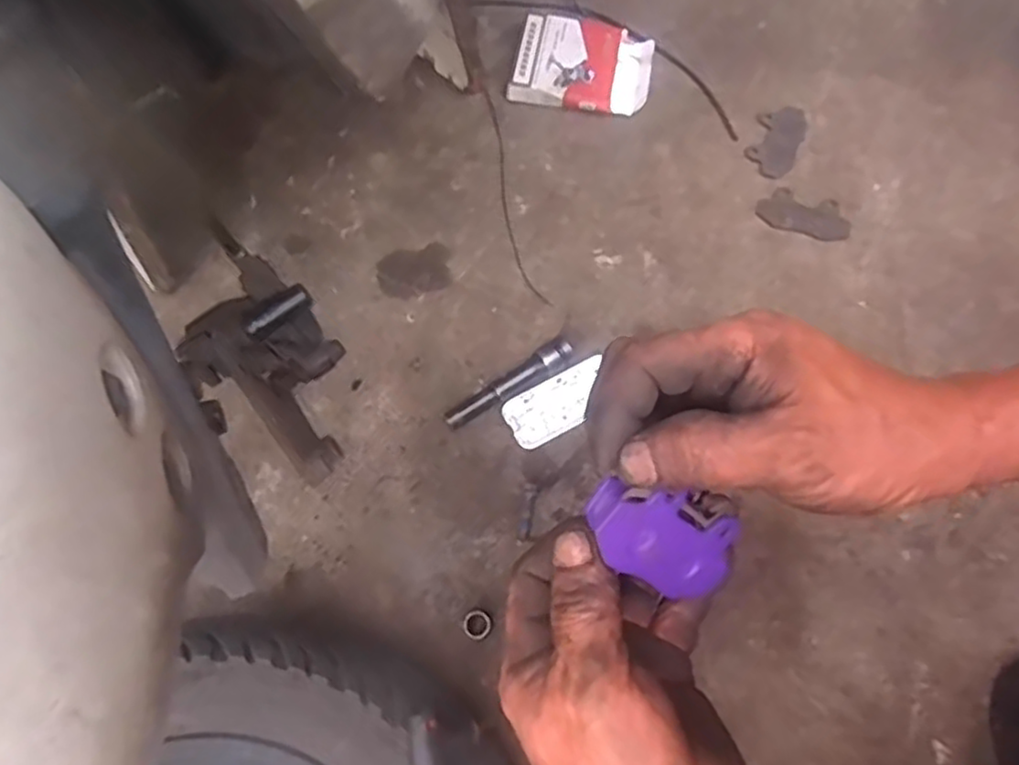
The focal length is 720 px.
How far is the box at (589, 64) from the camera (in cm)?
65.3
